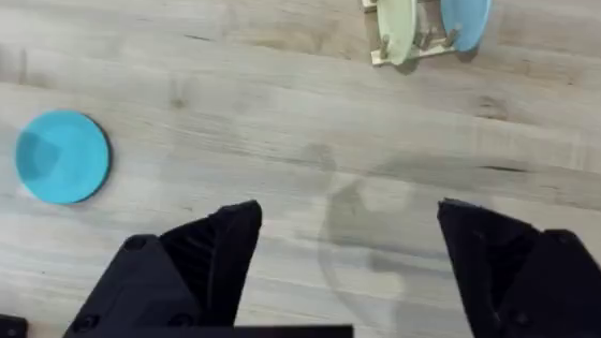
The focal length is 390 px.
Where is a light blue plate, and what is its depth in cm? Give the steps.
Pixel: (61, 149)
Opposite edges: (16, 157), (108, 157)
Apparent size = 108 - 16 = 92 px
Real size ~ 11.6 cm
Depth = focal length * real size / apparent size = 390 * 11.6 / 92 = 49.2 cm
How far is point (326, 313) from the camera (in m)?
0.48
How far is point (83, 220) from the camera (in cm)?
48.8
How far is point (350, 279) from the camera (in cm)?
48.2
